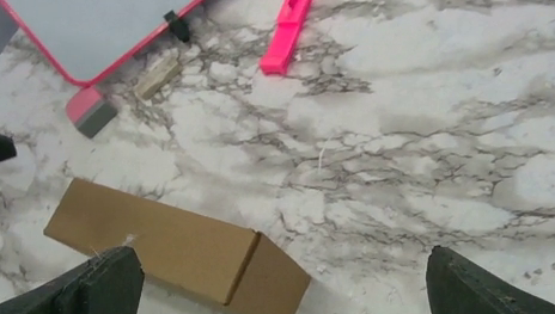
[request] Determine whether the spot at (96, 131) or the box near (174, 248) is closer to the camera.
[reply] box near (174, 248)
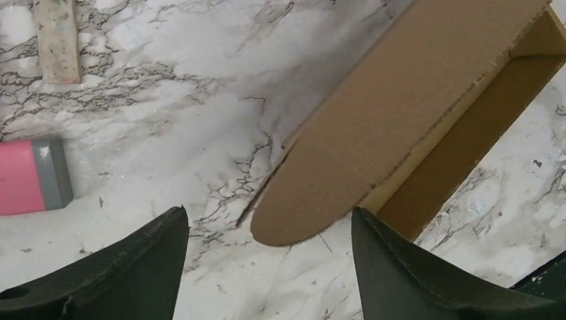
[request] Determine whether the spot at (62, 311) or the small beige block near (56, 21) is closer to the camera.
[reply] spot at (62, 311)
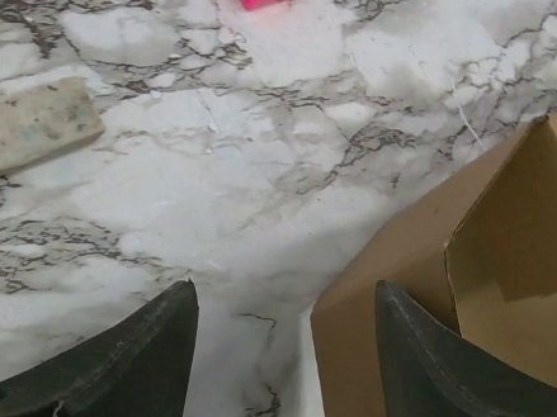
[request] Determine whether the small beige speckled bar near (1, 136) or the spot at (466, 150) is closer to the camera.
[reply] small beige speckled bar near (1, 136)
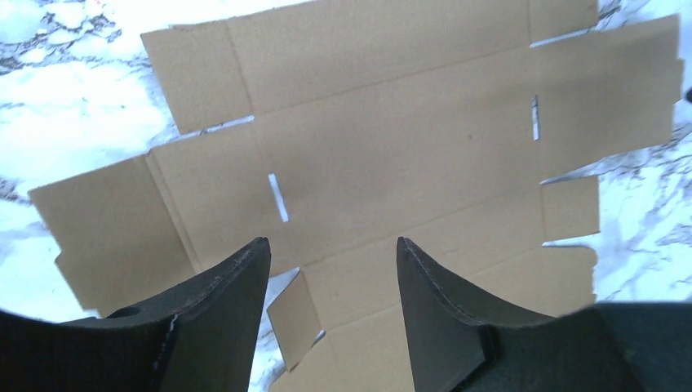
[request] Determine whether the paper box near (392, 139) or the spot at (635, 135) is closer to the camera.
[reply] paper box near (392, 139)
